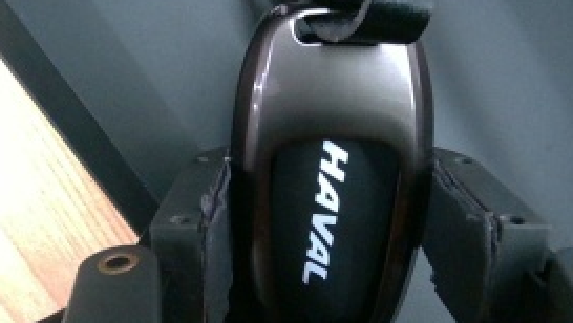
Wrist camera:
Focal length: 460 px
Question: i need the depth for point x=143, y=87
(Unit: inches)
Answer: Looks like 4.6 in.

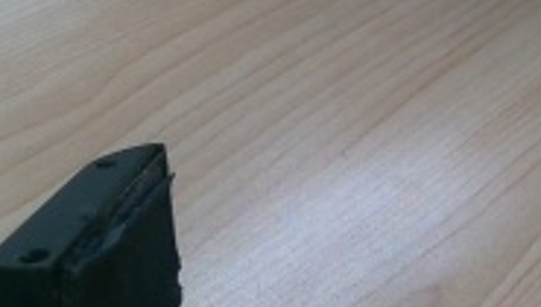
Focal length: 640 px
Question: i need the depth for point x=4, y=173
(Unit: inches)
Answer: Looks like 8.0 in.

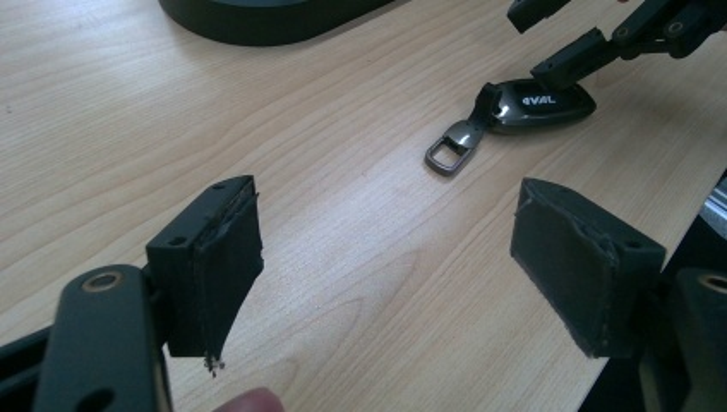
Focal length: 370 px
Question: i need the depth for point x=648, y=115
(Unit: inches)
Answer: Looks like 10.8 in.

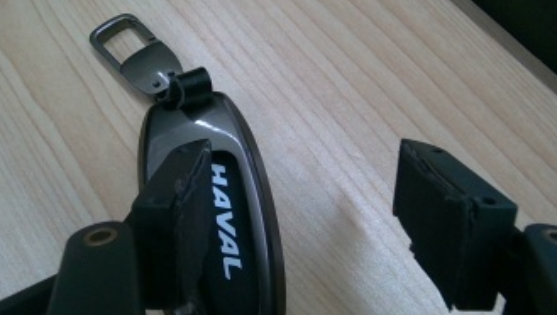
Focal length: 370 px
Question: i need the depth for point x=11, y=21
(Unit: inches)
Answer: Looks like 5.9 in.

